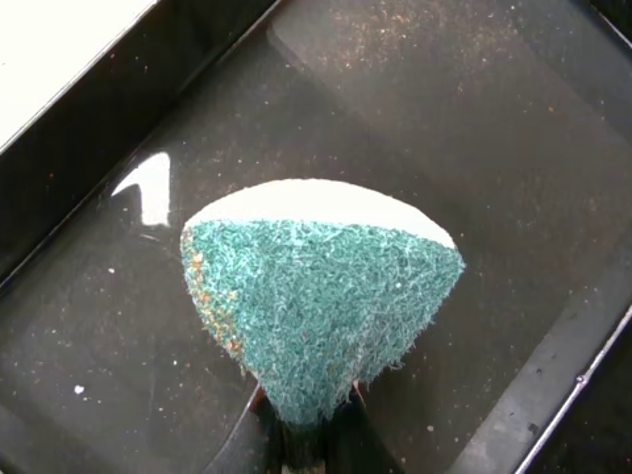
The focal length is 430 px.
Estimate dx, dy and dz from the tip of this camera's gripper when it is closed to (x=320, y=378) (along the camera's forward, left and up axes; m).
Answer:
(-0.024, -0.004, 0.010)

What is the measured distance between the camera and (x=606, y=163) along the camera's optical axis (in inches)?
6.45

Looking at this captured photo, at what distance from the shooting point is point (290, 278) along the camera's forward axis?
6.8 centimetres

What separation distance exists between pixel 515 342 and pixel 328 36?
0.418ft

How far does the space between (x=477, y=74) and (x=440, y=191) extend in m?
0.047

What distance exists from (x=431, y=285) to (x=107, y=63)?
9.0 centimetres

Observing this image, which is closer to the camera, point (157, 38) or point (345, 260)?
point (345, 260)

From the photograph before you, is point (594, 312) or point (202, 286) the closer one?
point (202, 286)

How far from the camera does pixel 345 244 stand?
6.8cm

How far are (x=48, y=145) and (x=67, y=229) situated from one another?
0.121 ft

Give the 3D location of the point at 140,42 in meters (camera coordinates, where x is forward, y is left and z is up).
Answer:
(0.106, 0.044, 0.049)

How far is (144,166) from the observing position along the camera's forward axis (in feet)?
0.449

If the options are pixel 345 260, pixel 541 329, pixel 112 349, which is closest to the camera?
pixel 345 260

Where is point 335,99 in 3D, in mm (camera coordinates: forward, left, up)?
(149, -7, 48)

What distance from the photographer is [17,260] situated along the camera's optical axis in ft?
0.414

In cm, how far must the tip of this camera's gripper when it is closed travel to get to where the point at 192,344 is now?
5.5

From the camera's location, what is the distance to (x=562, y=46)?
164mm

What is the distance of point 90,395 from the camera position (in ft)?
0.426

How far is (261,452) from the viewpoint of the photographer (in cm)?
6.0

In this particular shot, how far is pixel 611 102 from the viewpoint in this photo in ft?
0.544

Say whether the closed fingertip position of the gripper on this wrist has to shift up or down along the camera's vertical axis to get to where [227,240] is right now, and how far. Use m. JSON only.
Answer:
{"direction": "up", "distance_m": 0.034}

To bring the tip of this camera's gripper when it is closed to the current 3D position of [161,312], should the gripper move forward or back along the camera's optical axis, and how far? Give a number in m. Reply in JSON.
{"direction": "forward", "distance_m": 0.040}

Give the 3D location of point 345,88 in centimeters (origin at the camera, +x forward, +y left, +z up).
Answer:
(14.9, -1.0, 5.2)

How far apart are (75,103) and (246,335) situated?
0.242 ft

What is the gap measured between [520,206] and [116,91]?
13.8 centimetres

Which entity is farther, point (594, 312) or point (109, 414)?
point (594, 312)

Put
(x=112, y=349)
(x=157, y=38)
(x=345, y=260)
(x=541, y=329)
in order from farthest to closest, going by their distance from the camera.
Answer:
1. (x=541, y=329)
2. (x=112, y=349)
3. (x=157, y=38)
4. (x=345, y=260)
